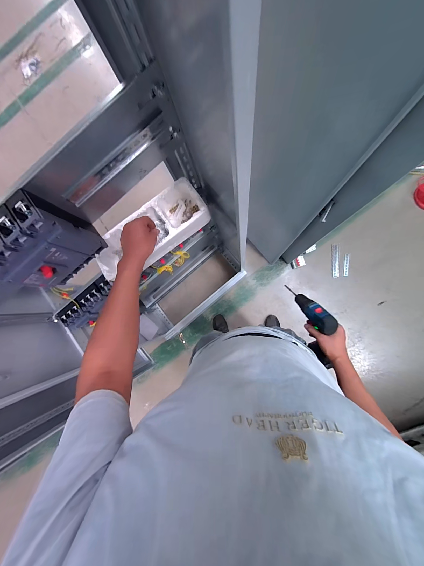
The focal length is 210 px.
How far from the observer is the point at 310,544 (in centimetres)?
13.9

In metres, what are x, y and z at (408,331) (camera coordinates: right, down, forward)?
(1.217, 0.302, 1.282)

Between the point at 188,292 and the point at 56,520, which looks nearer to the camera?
the point at 56,520

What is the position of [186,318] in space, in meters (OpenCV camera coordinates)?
(-0.172, 0.241, 1.399)

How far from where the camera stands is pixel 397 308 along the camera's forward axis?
129.3 centimetres

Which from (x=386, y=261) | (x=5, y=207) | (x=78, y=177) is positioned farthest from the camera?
(x=386, y=261)

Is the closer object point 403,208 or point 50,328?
point 50,328

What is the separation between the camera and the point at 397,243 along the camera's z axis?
151.6 centimetres

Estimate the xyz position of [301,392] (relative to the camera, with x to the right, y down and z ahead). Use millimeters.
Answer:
(117, 143, 269)

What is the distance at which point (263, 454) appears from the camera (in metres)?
0.192

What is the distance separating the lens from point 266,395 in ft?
0.886

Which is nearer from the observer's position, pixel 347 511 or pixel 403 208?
pixel 347 511

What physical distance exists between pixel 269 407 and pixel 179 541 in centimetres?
14.3

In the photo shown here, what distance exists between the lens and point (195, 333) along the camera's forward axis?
5.040 feet

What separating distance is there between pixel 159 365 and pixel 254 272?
3.189ft

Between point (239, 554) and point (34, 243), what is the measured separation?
1.451 feet

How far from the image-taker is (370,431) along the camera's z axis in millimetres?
225

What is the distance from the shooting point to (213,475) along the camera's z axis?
17.6 centimetres

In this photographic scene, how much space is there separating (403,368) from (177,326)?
1.435 metres

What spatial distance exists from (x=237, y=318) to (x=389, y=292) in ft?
3.155

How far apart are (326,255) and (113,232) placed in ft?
4.414

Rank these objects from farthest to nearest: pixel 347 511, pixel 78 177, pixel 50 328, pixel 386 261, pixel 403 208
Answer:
pixel 403 208
pixel 386 261
pixel 50 328
pixel 78 177
pixel 347 511

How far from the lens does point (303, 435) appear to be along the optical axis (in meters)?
0.211
